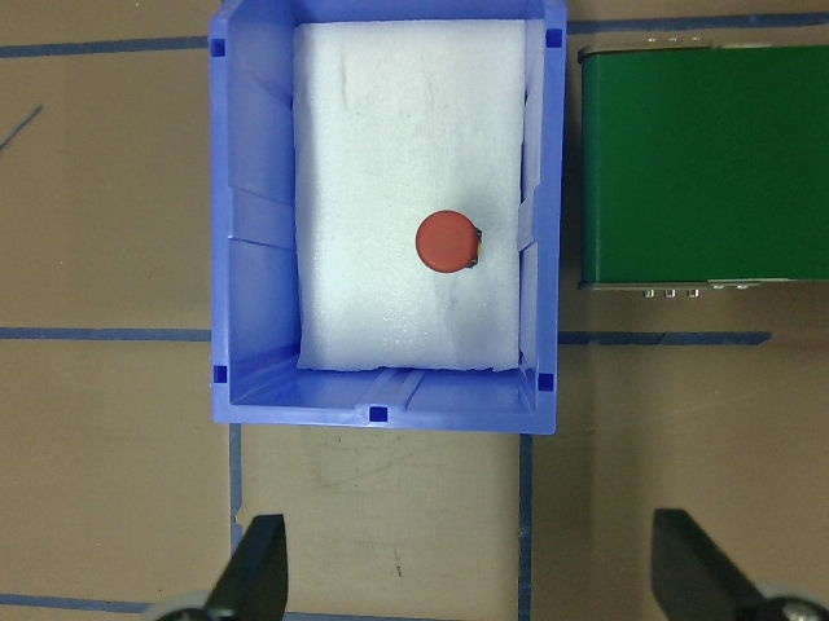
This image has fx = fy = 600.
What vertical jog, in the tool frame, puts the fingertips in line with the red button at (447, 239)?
7.8 cm up

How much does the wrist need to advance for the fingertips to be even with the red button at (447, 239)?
approximately 21.6 cm

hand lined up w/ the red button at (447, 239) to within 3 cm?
no

